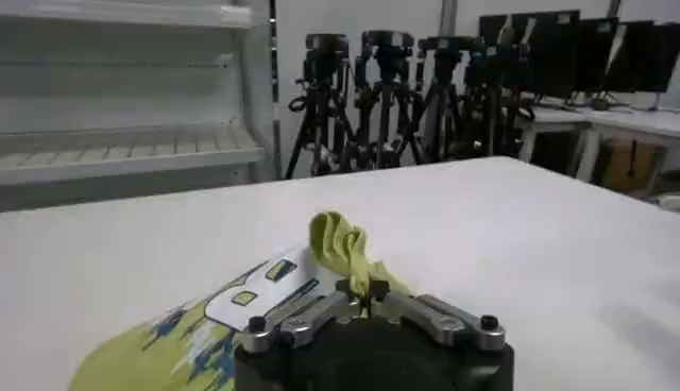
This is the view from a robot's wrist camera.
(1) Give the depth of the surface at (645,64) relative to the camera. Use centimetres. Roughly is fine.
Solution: 179 centimetres.
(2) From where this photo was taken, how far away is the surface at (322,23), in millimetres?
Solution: 1546 millimetres.
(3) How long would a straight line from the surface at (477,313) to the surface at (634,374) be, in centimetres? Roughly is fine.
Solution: 12 centimetres.
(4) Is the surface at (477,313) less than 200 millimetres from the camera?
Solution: No.
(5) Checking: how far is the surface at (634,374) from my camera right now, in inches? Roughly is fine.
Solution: 10 inches.
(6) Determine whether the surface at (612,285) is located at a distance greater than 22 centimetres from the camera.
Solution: Yes.
